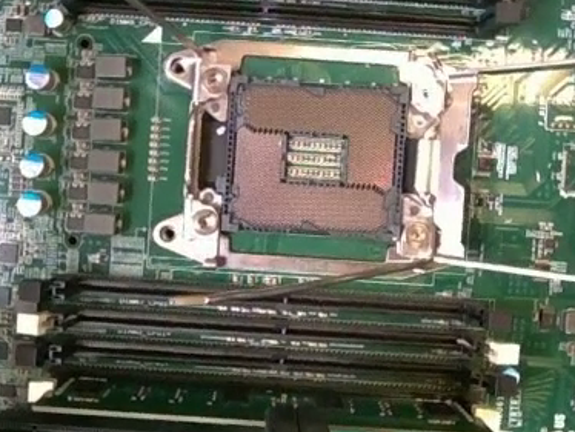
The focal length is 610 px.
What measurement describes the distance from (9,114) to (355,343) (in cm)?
14.0

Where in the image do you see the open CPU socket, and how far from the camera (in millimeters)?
[314,156], 203 millimeters

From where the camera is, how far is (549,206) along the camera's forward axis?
0.687 ft

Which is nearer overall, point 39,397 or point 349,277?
point 39,397

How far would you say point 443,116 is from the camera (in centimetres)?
19.8

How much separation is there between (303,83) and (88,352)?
0.377ft

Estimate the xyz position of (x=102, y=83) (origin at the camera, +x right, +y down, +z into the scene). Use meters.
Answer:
(-0.062, -0.044, 0.199)

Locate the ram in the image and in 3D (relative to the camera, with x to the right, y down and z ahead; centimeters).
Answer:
(222,402), at (-2.1, 5.8, 18.9)

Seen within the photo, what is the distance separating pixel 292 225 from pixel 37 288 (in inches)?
3.29

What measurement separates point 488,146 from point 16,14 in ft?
0.544

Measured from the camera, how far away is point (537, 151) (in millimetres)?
209

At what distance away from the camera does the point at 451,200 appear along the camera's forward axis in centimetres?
19.6

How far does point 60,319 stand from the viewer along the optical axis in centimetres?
18.9

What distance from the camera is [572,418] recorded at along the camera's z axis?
0.212 m

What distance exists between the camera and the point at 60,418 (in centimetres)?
19.8

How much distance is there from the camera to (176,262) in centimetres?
20.3

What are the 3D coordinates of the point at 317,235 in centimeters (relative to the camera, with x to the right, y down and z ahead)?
(1.0, 0.7, 20.5)
